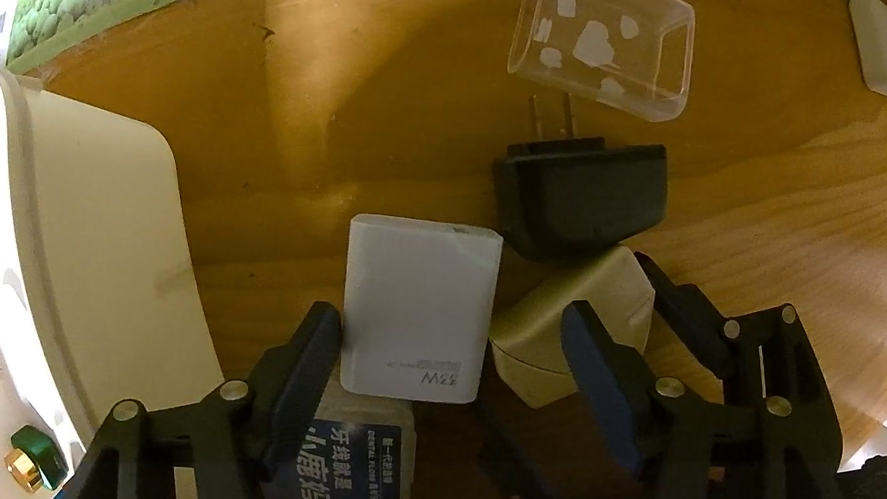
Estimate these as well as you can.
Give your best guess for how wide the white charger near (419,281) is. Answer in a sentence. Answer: Measured across, the white charger near (419,281) comes to 44 millimeters.
